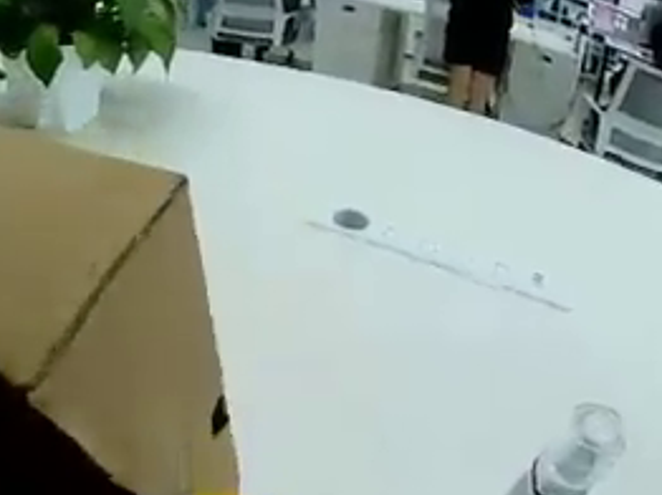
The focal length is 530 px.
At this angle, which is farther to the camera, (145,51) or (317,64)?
(317,64)

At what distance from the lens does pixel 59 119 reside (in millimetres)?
674

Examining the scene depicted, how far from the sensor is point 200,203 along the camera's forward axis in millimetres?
559

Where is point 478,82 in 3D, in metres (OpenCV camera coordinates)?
(0.848, -0.885, 2.755)

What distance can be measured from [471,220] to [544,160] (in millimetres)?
359

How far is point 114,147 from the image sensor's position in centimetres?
64.9

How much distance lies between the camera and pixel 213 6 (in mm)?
3235

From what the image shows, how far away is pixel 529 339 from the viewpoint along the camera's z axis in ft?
1.50

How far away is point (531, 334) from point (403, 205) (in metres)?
0.23

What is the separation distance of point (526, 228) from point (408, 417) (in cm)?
37.2

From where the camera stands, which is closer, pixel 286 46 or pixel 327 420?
pixel 327 420

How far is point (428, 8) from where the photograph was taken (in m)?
2.89

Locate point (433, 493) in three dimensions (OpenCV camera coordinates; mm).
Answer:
(72, 150, 306)

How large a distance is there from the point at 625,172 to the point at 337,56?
2511 mm

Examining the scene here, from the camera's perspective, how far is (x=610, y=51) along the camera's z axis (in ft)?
9.50

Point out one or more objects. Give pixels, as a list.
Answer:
- clear bottle (552,478)

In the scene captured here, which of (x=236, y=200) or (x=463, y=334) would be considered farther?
(x=236, y=200)

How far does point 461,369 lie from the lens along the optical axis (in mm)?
407
